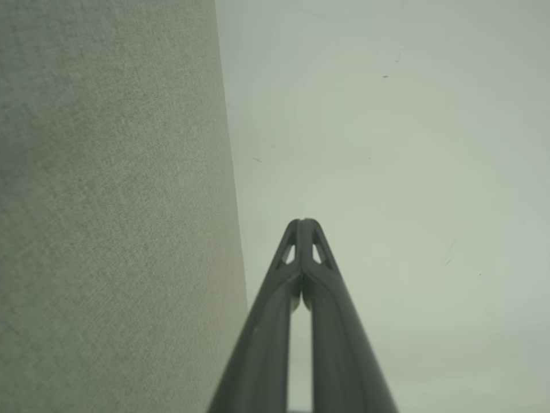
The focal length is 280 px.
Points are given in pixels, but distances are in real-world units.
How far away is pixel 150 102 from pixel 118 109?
2.8 cm

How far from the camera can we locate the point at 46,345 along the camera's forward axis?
0.401 feet

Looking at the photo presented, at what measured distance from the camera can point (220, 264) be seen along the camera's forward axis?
0.34 m

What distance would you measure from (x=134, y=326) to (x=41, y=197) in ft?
0.34

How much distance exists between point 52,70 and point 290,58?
42.0cm

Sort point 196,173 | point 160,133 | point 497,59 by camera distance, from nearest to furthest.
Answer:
point 160,133, point 196,173, point 497,59

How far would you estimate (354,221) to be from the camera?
64.5 cm

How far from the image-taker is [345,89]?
47.6 centimetres

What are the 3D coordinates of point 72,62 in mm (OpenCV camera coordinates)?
(-82, -58, 113)

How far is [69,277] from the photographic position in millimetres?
128

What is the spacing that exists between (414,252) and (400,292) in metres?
0.15

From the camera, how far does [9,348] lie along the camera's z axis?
0.352ft

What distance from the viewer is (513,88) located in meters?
0.43

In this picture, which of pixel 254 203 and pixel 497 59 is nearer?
pixel 497 59

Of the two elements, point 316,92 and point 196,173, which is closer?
point 196,173

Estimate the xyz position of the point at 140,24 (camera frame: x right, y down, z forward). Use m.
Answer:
(-0.072, -0.097, 0.148)

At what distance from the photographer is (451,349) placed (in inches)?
33.91

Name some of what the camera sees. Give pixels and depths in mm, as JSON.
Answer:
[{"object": "pale wall", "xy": [447, 172], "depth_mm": 544}]
